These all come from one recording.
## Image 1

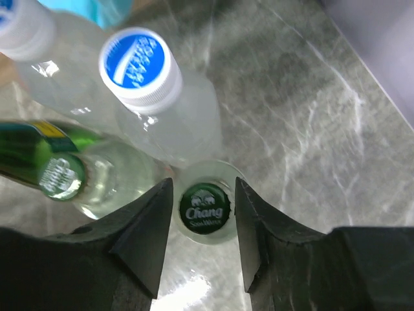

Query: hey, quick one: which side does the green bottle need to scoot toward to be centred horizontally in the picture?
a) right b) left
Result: a) right
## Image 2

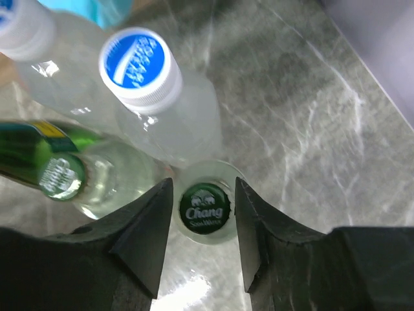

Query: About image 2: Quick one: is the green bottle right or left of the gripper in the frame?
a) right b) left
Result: b) left
